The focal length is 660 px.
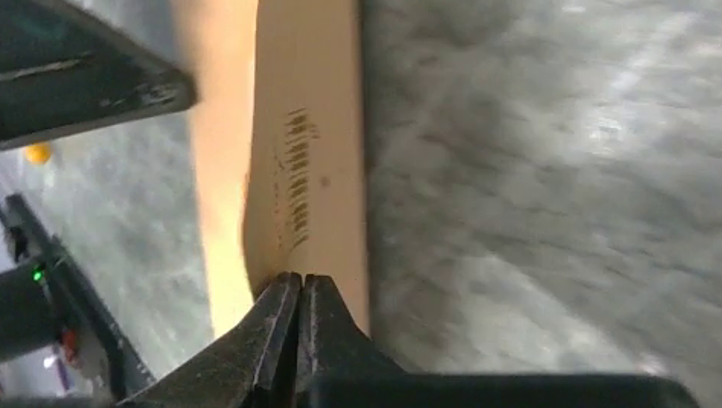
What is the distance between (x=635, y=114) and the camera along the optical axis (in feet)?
0.409

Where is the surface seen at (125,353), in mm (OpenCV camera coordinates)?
(-148, 94, 406)

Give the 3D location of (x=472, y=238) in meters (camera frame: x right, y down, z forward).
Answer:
(0.027, 0.008, 0.163)

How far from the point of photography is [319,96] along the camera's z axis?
0.154 meters

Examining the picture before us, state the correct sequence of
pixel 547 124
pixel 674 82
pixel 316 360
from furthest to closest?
pixel 547 124, pixel 674 82, pixel 316 360

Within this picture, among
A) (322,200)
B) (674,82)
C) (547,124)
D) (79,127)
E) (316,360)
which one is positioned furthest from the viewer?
(79,127)

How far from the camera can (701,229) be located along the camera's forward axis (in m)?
0.121

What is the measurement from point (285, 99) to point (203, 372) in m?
0.074

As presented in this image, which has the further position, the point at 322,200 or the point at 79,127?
the point at 79,127

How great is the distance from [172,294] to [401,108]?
19.8 centimetres

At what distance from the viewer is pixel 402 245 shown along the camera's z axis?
183mm

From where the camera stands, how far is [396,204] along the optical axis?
0.594ft

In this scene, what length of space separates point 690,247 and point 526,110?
4.2cm

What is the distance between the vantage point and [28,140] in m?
0.227

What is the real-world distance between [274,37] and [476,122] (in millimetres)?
49

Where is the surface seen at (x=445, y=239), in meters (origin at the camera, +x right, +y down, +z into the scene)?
(0.021, 0.009, 0.170)

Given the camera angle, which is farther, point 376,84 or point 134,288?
point 134,288

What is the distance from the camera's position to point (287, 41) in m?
0.143

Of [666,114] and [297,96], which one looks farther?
[297,96]

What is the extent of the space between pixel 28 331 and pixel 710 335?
0.435 metres

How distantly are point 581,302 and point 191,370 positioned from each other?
9.0 centimetres

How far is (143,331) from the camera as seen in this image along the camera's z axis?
37.2cm

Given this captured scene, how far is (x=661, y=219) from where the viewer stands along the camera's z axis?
126mm
